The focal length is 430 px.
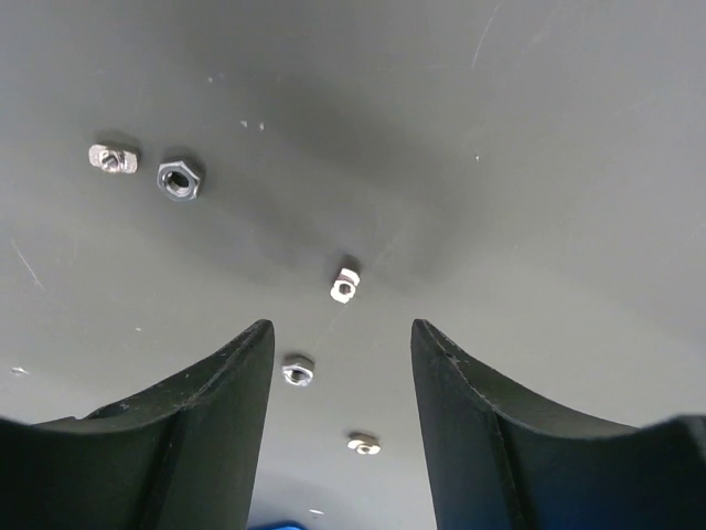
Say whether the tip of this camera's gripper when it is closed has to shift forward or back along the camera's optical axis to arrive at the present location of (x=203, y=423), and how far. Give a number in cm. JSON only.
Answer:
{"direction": "back", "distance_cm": 7.5}

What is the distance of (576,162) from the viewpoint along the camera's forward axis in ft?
0.428

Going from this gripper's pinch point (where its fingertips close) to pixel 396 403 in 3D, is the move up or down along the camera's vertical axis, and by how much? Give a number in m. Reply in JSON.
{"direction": "down", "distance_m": 0.043}

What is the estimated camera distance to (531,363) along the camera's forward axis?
181 millimetres

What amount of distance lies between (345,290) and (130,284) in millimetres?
87

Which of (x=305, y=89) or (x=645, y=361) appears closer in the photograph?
(x=305, y=89)

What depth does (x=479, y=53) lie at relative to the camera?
0.378 ft

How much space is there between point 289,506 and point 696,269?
250 millimetres

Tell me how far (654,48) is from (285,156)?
10.5cm

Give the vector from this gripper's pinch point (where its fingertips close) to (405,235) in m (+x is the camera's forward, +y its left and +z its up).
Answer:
(0.001, -0.022, 0.032)

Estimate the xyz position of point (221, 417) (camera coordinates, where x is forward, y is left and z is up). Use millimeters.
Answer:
(84, 26, -29)

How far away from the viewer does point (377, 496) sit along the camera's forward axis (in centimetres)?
25.5

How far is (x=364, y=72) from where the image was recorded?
4.74 inches

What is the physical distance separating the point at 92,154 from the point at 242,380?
0.303 ft

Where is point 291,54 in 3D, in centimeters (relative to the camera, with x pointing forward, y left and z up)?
(11.9, 1.7, 5.9)

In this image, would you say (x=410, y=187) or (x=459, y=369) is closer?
(x=459, y=369)

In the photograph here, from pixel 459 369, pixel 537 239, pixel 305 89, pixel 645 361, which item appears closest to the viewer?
pixel 459 369

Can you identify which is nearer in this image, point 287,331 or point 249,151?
point 249,151

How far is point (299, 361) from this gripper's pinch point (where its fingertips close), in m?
0.049

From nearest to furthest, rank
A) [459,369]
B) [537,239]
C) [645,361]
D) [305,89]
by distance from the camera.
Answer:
[459,369], [305,89], [537,239], [645,361]

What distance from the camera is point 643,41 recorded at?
11.1 centimetres

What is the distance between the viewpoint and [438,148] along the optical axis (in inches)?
5.16

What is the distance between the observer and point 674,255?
0.479ft

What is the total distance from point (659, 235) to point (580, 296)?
32 mm

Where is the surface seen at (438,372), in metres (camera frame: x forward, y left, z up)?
(0.104, -0.021, -0.025)

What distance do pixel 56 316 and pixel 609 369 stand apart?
0.238 meters

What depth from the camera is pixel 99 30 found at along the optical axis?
0.119 m
